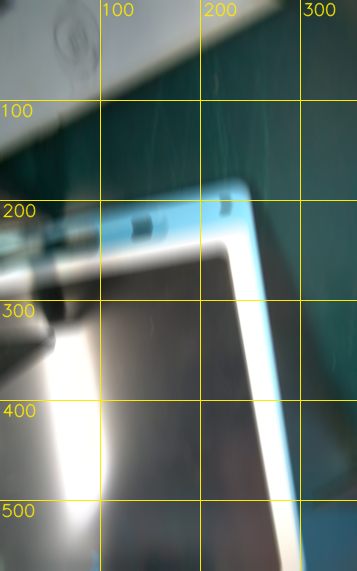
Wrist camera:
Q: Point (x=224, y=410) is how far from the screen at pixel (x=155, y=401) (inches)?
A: about 1.2 in
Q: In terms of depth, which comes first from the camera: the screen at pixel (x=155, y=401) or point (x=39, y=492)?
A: the screen at pixel (x=155, y=401)
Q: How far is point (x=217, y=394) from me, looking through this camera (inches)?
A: about 3.6 in
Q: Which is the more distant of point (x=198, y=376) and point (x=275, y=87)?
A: point (x=198, y=376)
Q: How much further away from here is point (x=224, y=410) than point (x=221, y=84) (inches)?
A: about 1.0 in
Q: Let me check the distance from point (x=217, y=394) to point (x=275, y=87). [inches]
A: about 4.7 in
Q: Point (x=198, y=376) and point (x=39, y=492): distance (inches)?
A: about 5.0 in
